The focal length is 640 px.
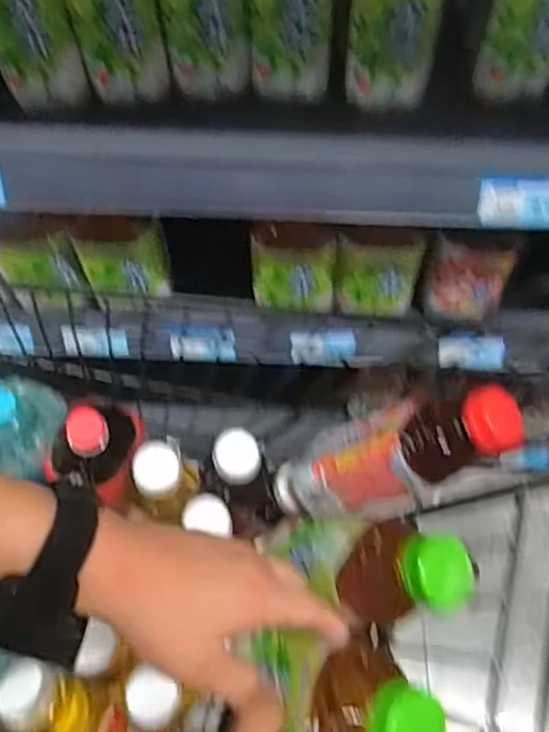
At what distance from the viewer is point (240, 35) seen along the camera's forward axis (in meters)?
0.51

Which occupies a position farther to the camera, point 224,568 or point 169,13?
point 169,13

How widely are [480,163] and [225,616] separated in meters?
0.42

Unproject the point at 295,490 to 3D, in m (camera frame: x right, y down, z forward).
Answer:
(0.018, 0.104, 0.546)

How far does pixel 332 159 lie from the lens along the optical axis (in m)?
0.54

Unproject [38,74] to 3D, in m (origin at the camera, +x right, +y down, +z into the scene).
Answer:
(-0.195, -0.241, 0.524)

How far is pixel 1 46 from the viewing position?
500mm

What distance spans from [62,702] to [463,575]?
34.8cm

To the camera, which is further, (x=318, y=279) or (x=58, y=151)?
(x=318, y=279)

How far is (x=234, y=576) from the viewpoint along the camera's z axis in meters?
0.35

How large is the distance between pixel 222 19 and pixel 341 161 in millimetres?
147

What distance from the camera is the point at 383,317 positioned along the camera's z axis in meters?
0.77

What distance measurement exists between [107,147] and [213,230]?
0.14m

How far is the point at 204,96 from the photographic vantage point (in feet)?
1.82

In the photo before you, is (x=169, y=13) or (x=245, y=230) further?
(x=245, y=230)

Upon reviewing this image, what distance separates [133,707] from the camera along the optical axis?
19.51 inches

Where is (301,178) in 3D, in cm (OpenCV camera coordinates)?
(2.4, -16.3, 54.8)

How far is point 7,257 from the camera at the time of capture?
68.1 centimetres

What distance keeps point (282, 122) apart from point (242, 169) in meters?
0.06

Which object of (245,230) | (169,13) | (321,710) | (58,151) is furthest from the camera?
(245,230)

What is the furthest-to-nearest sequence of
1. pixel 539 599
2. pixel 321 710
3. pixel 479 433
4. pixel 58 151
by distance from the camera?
pixel 58 151 → pixel 479 433 → pixel 321 710 → pixel 539 599

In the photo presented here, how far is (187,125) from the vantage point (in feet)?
1.86

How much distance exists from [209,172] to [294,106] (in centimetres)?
9.8
